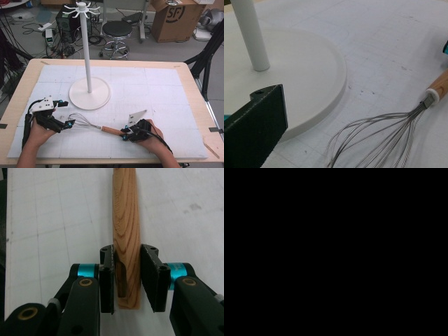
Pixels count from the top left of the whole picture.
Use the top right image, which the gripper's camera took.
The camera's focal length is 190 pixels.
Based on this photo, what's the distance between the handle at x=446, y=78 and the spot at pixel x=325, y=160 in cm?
About 17.5 centimeters

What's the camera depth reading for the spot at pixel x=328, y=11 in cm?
About 41.6 centimeters

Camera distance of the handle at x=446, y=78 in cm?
About 22.5 centimeters

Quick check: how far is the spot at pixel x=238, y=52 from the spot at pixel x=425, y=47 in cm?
About 29.4 centimeters

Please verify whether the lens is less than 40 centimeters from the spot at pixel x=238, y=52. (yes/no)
Yes

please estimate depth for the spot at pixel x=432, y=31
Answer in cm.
About 37.4 centimeters

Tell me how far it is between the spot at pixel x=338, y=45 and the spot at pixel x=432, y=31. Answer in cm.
About 21.0 centimeters

